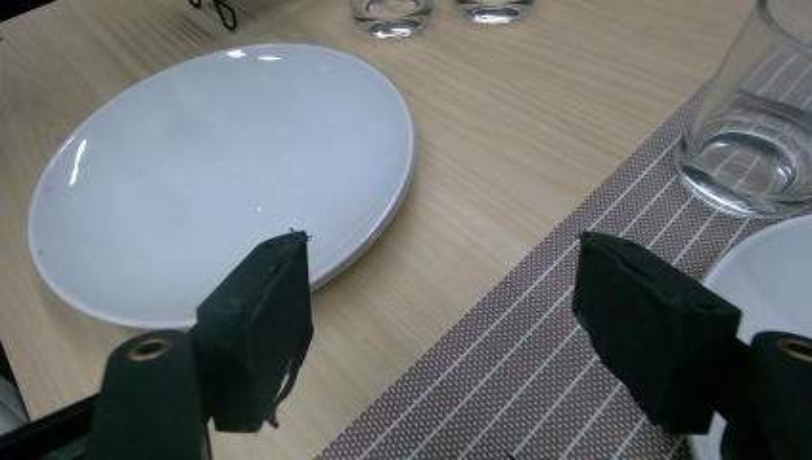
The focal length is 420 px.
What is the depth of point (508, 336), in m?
0.18
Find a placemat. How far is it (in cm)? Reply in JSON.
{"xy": [537, 367], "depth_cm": 17.2}
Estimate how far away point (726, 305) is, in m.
0.07
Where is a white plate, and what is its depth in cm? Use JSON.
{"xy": [219, 173], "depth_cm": 24.3}
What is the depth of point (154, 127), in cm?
26.1
